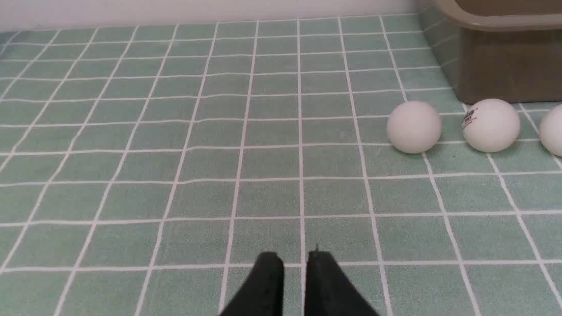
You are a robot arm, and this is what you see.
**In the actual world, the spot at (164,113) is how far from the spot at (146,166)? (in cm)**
7.2 cm

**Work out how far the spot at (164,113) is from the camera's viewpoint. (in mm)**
416 mm

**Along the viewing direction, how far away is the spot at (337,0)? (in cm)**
55.0 cm

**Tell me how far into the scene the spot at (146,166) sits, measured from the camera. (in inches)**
14.3 in

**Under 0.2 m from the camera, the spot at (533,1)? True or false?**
False

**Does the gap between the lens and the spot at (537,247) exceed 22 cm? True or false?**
True

